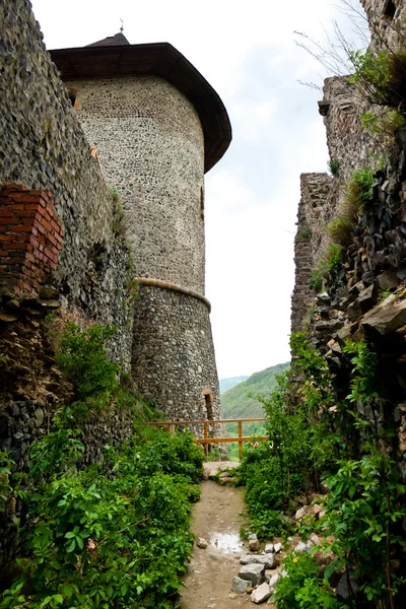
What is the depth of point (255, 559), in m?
4.168
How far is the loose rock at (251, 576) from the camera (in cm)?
386.1
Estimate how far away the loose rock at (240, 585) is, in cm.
374.8
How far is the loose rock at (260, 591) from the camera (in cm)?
351.6
